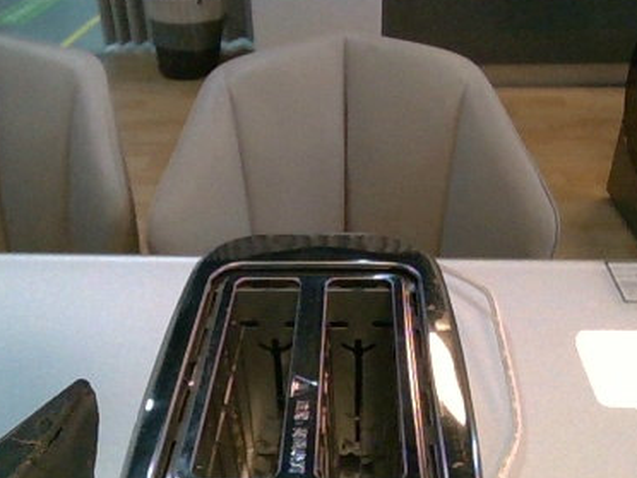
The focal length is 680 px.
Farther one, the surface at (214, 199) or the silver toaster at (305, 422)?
The surface at (214, 199).
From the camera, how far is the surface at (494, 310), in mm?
Approximately 675 mm.
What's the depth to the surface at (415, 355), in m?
Approximately 0.345 m.
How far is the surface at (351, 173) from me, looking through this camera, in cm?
Approximately 93.1 cm.
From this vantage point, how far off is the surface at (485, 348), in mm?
Approximately 632 mm.
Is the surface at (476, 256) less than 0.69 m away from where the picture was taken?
Nope.
